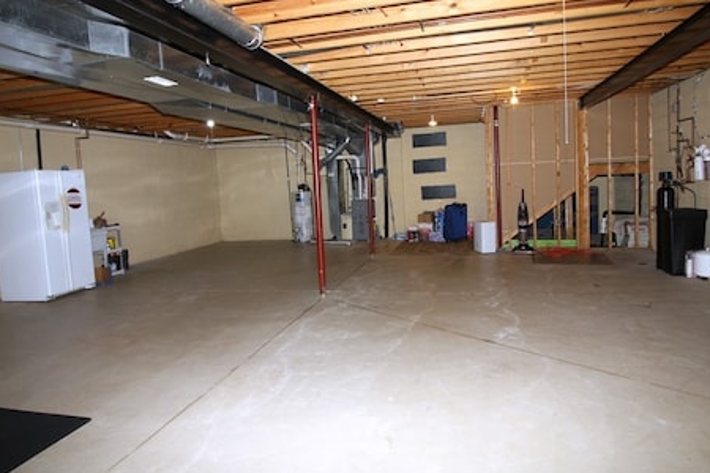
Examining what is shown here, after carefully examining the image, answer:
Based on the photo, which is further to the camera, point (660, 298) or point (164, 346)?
point (660, 298)

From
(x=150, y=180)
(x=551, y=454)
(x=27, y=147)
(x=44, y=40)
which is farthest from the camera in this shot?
(x=150, y=180)

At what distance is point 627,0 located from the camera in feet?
10.8

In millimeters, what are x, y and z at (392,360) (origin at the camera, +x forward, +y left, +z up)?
(3474, -270, -903)

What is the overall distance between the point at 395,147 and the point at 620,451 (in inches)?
344

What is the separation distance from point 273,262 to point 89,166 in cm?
343

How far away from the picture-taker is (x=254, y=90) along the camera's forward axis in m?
4.97

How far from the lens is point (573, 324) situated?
412 centimetres

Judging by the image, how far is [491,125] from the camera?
8549 millimetres

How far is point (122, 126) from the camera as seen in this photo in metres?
8.16

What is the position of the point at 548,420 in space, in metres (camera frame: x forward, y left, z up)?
(2.55, -1.03, -0.98)

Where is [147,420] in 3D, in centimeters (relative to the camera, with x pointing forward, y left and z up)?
(275, 120, -106)

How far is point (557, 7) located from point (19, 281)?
22.0 feet

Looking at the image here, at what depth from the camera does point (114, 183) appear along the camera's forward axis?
821cm

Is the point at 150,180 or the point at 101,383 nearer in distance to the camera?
the point at 101,383

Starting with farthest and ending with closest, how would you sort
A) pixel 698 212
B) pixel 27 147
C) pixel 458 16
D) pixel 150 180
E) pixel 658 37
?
pixel 150 180, pixel 27 147, pixel 698 212, pixel 658 37, pixel 458 16

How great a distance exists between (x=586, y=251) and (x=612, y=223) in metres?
0.79

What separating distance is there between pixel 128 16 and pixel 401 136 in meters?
8.10

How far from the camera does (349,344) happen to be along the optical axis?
3857 mm

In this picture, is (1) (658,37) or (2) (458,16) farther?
(1) (658,37)

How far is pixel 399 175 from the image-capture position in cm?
1047

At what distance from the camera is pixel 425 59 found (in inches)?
183

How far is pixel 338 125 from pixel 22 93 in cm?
463
